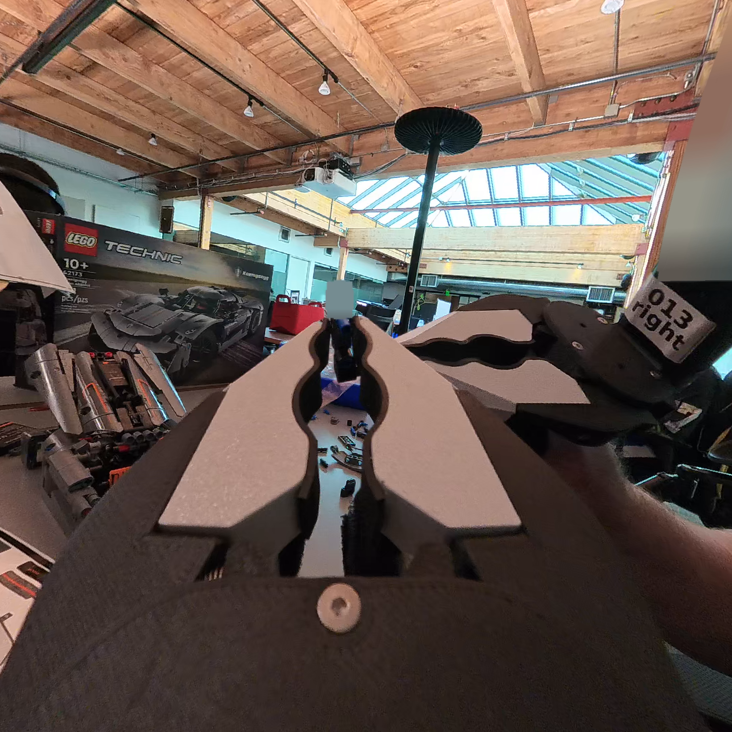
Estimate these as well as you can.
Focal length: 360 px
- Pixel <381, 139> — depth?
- About 4.83 m from the camera.
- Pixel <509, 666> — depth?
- About 0.05 m from the camera.
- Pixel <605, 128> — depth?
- About 3.62 m from the camera.
